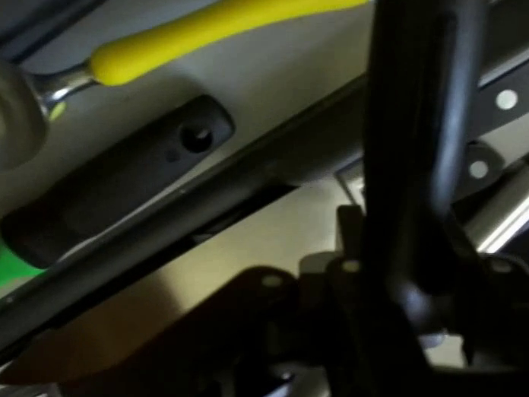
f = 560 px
How long would the black handle located at 142,164 be if I held it up to a ruler?
=> I'd say 108 mm.
Before I do anything, I need to know how wide the black handle located at 142,164 is.
=> My estimate is 27 mm.
Where along the depth axis is the black handle located at 142,164, counting from the camera?
=> The depth is 234 mm.
